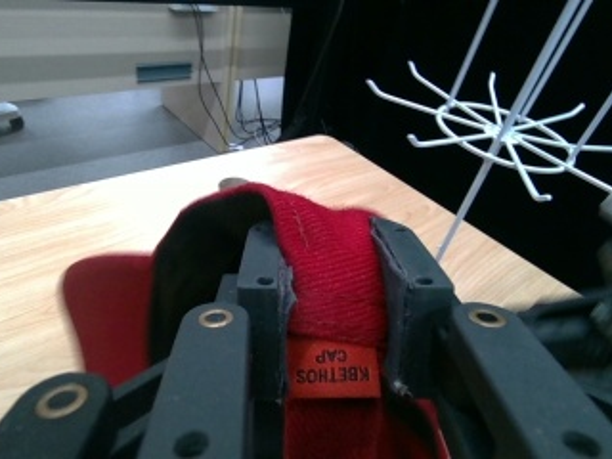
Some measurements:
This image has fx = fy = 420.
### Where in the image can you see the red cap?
(x=329, y=259)

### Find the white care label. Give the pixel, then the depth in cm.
The camera can't see the white care label from here.

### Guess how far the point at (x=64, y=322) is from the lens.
Approximately 34.2 cm.

